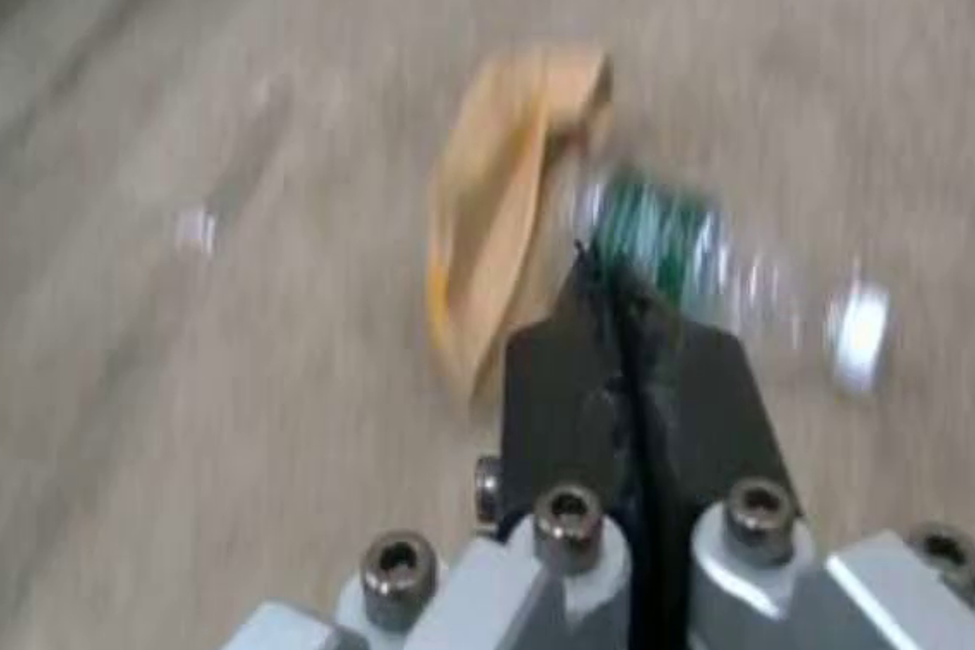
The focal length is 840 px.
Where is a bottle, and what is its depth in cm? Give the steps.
Location: (649, 227)
Edge pixels: (557, 190), (885, 349)
Size in pixels = √((885 − 557)² + (349 − 190)²) = 365 px
Physical size ≈ 17.8 cm
Depth = focal length × physical size ÷ size in pixels = 840 × 17.8 ÷ 365 = 41.0 cm
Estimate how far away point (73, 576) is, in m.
0.479
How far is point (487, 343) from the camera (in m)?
0.452
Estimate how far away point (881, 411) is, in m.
0.405
